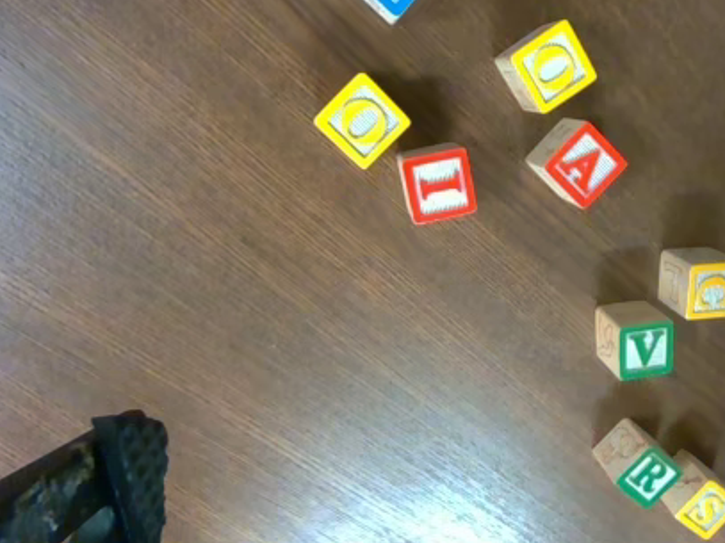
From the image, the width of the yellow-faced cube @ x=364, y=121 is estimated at 30 mm.
